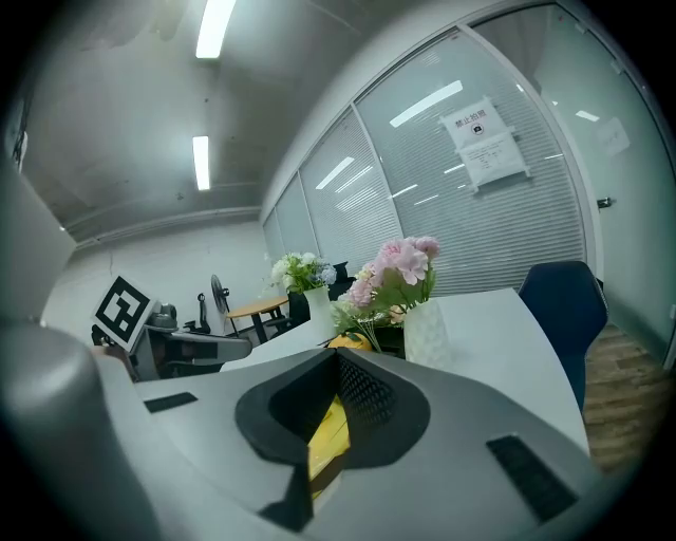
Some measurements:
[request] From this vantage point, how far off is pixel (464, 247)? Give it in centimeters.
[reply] 78.3 cm
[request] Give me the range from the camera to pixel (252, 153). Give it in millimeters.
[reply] 2499 mm
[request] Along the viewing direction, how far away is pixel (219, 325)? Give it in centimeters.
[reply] 293.3 cm
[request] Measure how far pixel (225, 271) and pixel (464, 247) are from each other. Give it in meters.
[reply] 4.115 m
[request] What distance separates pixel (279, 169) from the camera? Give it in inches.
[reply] 91.2 in
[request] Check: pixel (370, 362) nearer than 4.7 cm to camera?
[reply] nope
